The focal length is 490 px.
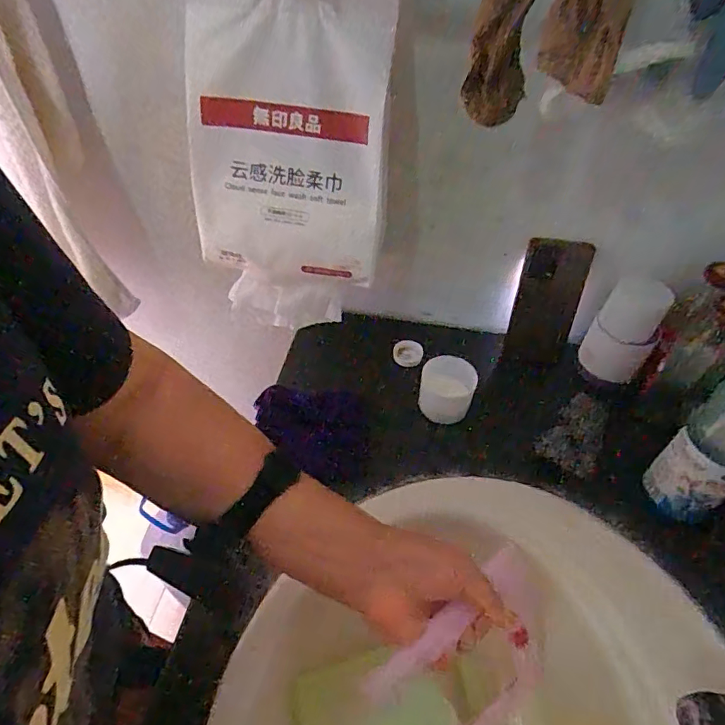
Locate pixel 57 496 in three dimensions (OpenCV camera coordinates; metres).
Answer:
(-0.122, 0.054, 0.198)

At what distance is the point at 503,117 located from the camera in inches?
16.65

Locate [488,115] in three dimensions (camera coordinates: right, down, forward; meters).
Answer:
(0.110, -0.216, 0.429)

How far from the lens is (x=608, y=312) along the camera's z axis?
0.635 metres

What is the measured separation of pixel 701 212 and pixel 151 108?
612 millimetres

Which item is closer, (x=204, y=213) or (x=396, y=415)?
(x=204, y=213)

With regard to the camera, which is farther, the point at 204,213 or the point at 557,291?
the point at 557,291

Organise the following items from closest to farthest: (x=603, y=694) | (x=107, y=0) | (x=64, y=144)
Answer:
(x=603, y=694), (x=107, y=0), (x=64, y=144)

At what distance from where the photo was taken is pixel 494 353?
2.332ft

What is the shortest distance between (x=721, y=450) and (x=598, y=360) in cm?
20.8

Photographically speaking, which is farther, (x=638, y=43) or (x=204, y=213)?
(x=204, y=213)

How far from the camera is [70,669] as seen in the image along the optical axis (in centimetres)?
21.4

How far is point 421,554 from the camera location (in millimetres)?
353

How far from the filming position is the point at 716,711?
308 millimetres

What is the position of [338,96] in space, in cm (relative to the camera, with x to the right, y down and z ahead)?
(-2.3, -25.6, 47.3)

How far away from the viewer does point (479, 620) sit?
1.253 feet

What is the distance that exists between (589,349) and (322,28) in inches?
19.37

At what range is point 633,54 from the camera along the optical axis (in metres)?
0.338

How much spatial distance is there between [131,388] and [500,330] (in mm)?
516

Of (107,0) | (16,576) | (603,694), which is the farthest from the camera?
(107,0)

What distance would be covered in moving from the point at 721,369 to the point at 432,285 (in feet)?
1.164

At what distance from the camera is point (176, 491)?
13.11 inches
